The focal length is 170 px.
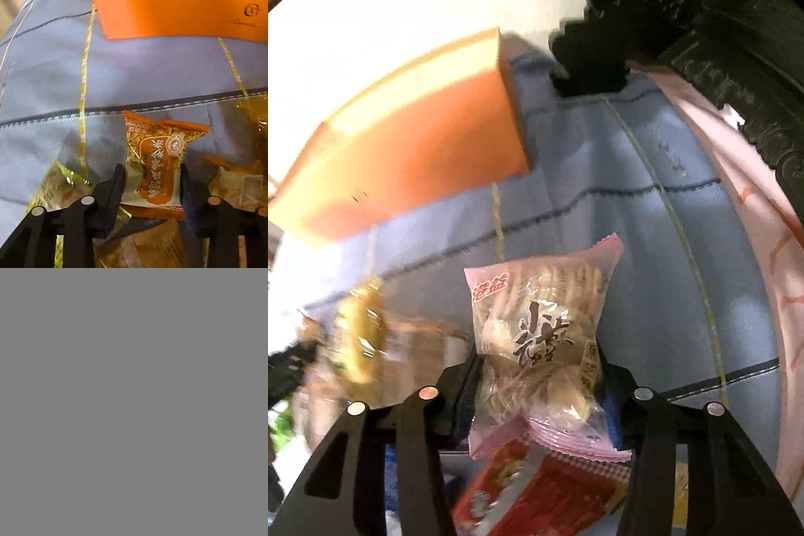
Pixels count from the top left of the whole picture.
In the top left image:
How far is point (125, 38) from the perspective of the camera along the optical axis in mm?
173

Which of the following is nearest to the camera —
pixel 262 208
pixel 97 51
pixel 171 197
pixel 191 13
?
pixel 262 208

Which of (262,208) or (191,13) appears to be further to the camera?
(191,13)

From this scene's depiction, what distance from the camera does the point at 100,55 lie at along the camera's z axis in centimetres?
17.1

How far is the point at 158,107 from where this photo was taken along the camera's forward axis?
14.6cm

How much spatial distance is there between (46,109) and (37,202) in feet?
0.298

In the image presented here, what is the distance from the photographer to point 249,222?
2.36 inches

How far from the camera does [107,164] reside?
0.137m

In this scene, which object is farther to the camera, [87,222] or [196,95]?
[196,95]

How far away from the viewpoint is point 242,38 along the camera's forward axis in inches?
6.17

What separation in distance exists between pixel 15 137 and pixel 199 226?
18.5cm

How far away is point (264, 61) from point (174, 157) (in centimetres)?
17.2

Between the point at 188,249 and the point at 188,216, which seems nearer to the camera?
the point at 188,216

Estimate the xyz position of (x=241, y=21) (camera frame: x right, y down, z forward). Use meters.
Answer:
(0.116, -0.124, 0.129)

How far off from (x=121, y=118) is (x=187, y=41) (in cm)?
11.7

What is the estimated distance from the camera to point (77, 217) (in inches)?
2.71

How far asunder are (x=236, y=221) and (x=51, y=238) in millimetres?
88

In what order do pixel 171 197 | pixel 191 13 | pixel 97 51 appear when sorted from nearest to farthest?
1. pixel 171 197
2. pixel 191 13
3. pixel 97 51

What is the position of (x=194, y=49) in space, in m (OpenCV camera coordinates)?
(0.065, -0.093, 0.162)

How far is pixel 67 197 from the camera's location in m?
0.120

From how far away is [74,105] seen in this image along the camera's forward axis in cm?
15.6

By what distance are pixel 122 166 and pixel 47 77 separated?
5.51 inches

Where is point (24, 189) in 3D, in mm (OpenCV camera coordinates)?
(-108, 54, 135)
